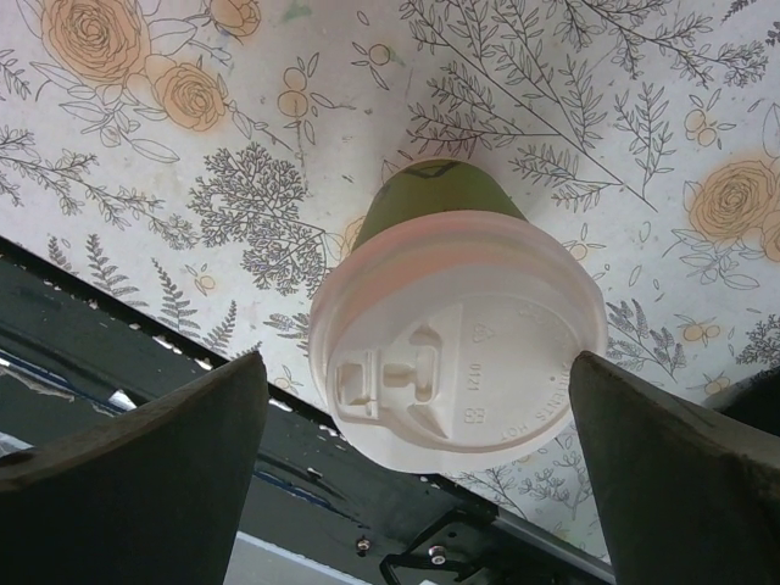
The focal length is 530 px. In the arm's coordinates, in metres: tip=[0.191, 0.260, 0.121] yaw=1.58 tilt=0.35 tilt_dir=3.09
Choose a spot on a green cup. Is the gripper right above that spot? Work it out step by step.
Green cup: pixel (439, 185)
Going straight down, the gripper lands at: (417, 363)
Gap right in the picture ≈ 0.010 m
Gap up in the picture ≈ 0.024 m
Picture right, in the arm's axes = (cos(yaw), sin(yaw)) = (cos(1.58), sin(1.58)) = (-0.009, 1.000)
Picture up, in the arm's axes = (-sin(yaw), cos(yaw)) = (-1.000, -0.009)
Move = gap right × picture right + gap up × picture up = 0.010 × (-0.009, 1.000) + 0.024 × (-1.000, -0.009) = (-0.024, 0.010) m
New position = tip + move = (0.191, 0.260) + (-0.024, 0.010) = (0.167, 0.270) m
Length of the move = √((-0.024)² + 0.010²) = 0.026 m
Lined up (within 0.02 m)? 0.026 ≥ 0.02, so no
